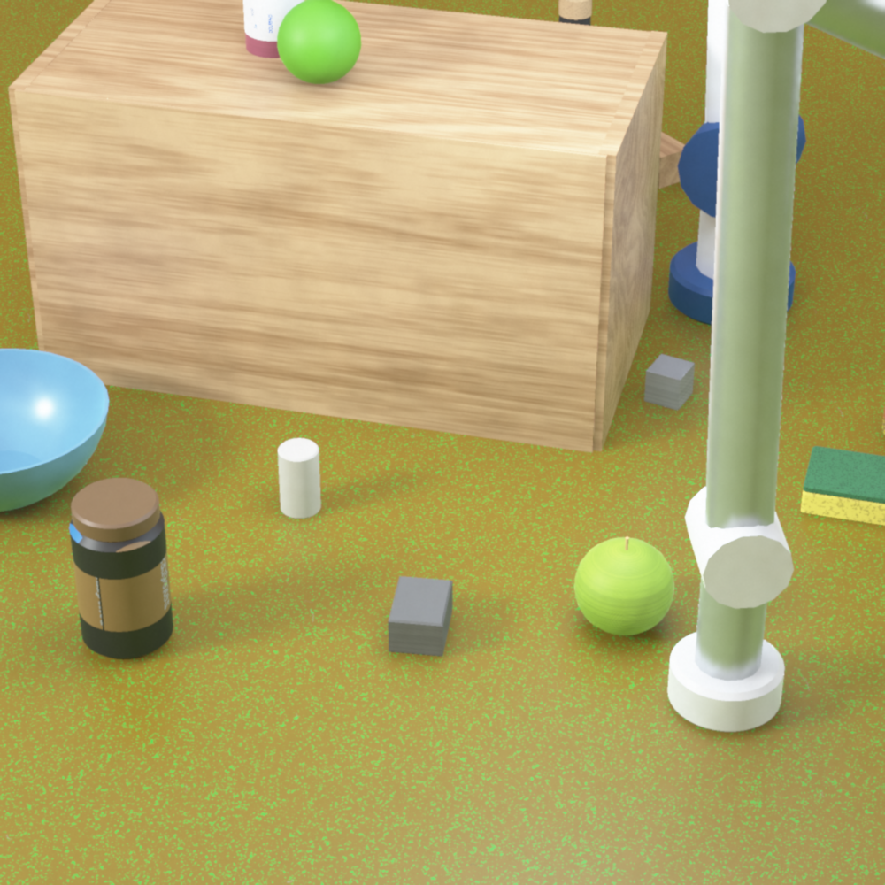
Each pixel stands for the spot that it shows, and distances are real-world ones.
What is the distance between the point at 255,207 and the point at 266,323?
10.6cm

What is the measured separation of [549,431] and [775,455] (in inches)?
15.91

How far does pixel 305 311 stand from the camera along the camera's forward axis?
1.79 meters

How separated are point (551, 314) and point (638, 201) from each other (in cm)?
14.4

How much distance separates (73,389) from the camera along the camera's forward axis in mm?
1788

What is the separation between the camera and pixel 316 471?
1.70m

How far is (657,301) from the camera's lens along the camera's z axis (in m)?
2.00

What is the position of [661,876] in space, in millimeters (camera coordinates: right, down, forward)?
(139, 275, 1396)

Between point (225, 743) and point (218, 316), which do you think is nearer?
point (225, 743)

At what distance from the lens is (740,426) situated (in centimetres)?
138.7

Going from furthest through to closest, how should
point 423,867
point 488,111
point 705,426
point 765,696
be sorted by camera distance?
point 705,426 → point 488,111 → point 765,696 → point 423,867

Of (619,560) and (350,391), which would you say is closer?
(619,560)

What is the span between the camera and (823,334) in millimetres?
1952

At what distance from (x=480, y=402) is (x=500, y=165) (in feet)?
0.71

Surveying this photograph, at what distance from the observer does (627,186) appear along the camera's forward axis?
5.675ft

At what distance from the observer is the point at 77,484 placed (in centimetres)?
175.7

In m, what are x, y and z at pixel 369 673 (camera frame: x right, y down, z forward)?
(-0.052, 0.164, 1.562)
